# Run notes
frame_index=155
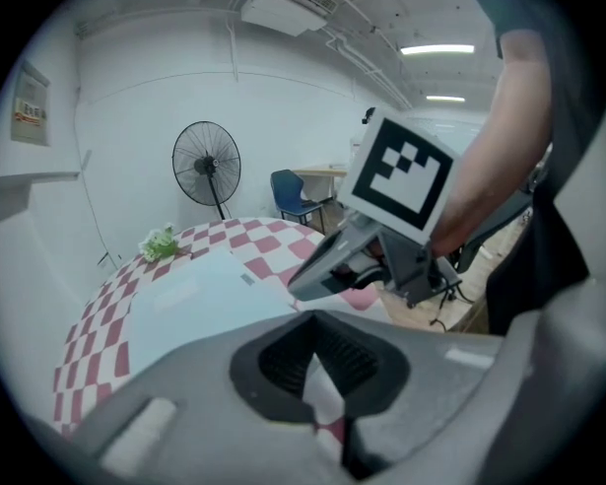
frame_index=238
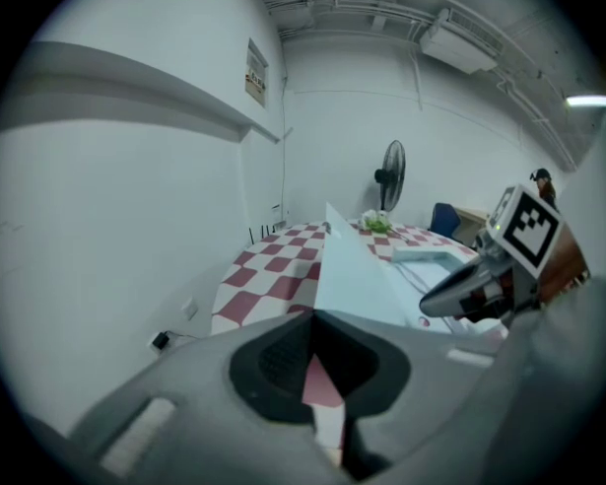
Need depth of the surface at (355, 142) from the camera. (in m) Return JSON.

{"estimate_m": 1.485}

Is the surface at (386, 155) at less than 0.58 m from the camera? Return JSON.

{"estimate": false}

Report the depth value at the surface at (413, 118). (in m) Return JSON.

{"estimate_m": 1.216}

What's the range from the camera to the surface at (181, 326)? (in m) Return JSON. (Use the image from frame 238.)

{"estimate_m": 0.615}

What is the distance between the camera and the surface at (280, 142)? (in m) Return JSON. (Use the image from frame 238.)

{"estimate_m": 1.560}

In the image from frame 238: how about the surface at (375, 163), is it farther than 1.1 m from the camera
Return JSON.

{"estimate": true}

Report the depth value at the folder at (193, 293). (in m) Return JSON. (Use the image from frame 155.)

{"estimate_m": 0.209}

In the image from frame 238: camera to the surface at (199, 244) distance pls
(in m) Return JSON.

{"estimate_m": 0.785}

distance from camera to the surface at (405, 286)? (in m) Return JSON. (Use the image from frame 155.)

{"estimate_m": 0.117}

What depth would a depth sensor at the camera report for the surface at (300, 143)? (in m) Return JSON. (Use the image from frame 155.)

{"estimate_m": 1.990}

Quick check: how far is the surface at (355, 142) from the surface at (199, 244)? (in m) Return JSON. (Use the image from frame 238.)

{"estimate_m": 1.843}

